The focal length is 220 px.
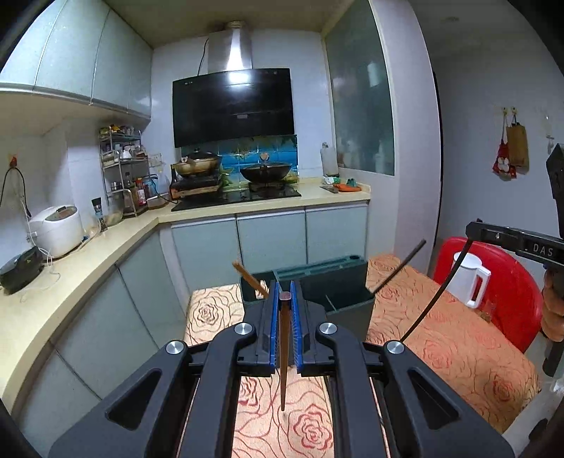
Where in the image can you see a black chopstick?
(399, 266)

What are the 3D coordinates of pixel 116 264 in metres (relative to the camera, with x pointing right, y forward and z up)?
(-0.603, 0.620, -0.109)

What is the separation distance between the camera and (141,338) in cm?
67.6

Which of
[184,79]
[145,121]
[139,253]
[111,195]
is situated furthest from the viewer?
[145,121]

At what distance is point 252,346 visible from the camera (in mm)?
68

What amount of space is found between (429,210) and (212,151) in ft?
4.793

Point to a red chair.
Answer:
[511,282]

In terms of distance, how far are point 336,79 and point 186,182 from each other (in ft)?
4.167

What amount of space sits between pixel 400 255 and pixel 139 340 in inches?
50.30

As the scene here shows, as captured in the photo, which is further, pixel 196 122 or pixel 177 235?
pixel 196 122

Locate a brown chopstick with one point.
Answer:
(283,356)

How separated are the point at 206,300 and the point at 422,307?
0.545 metres

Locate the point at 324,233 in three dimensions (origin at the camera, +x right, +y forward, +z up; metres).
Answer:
(0.240, 1.199, 0.002)

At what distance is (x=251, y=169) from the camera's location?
1.186 m

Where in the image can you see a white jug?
(469, 278)

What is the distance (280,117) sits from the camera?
1.344 metres

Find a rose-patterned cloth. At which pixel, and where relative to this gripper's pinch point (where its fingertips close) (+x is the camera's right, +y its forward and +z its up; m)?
[441,338], offset (0.328, 0.187, -0.180)

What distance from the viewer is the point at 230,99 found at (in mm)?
1243

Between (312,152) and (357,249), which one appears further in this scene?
(312,152)

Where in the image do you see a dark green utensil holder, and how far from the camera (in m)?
[338,285], 0.343 m

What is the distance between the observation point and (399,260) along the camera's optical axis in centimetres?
63.4

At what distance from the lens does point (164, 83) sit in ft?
3.916

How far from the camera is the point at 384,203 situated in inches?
40.33
